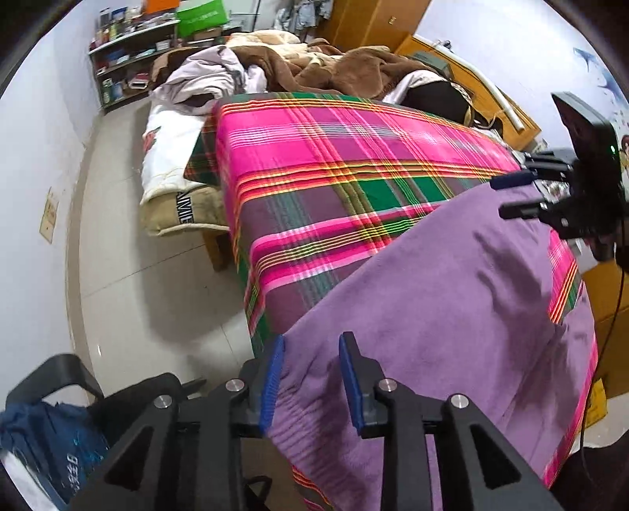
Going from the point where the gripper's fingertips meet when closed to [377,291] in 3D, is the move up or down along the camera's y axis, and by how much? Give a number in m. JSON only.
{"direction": "up", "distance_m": 0.026}

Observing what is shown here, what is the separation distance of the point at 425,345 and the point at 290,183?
0.524 feet

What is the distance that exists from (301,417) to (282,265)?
94 millimetres

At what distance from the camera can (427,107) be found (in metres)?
0.752

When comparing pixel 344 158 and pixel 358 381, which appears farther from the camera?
pixel 344 158

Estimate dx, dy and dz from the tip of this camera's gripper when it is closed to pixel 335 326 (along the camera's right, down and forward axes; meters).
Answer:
(0.014, -0.006, 0.010)

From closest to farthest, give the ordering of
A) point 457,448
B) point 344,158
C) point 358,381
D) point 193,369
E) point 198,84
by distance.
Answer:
point 457,448
point 358,381
point 344,158
point 198,84
point 193,369

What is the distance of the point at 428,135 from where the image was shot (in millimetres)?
295

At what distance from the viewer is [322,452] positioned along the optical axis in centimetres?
10.6

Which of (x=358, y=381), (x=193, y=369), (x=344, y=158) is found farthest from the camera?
(x=193, y=369)

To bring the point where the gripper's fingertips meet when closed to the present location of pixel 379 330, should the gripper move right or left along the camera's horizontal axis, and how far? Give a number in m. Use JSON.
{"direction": "right", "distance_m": 0.042}

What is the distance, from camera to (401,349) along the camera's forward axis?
143 millimetres

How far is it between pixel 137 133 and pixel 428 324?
5.735 ft

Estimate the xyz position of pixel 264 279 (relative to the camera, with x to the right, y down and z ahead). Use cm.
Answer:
(-3.1, 0.1, 15.2)

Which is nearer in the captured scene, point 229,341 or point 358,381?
point 358,381

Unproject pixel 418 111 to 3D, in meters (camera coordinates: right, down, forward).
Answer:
(0.195, -0.309, 0.338)

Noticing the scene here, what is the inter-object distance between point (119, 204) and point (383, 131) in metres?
1.166

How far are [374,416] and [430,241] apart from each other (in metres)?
0.165

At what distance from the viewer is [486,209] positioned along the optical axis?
0.237 m

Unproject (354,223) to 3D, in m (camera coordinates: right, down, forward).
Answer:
(0.033, -0.042, 0.183)

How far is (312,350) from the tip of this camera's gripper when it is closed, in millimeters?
7

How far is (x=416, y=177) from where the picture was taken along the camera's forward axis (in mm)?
232

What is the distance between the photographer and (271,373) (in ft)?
0.295

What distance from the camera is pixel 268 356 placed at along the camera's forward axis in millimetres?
100

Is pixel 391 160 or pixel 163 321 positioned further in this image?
pixel 163 321

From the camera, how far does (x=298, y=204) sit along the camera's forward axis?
178 millimetres

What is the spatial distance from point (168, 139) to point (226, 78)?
27.1 cm
